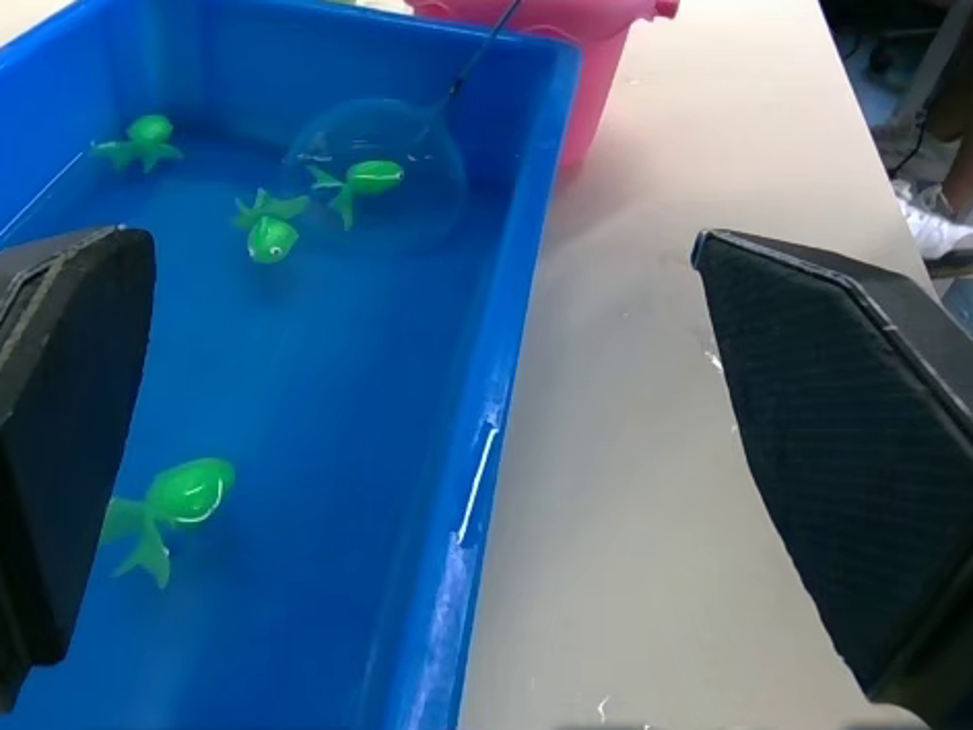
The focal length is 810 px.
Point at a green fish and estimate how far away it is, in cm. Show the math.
Position in the image: (188, 491)
Opposite edges: (115, 577), (193, 460)
Size in the image = √((193 - 115)² + (577 - 460)²) = 141 px
Real size ≈ 3.3 cm
Distance = focal length × real size / size in the image = 810 × 3.3 / 141 = 19.0 cm
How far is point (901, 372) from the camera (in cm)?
6.4
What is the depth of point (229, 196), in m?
0.320
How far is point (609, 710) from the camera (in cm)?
18.7
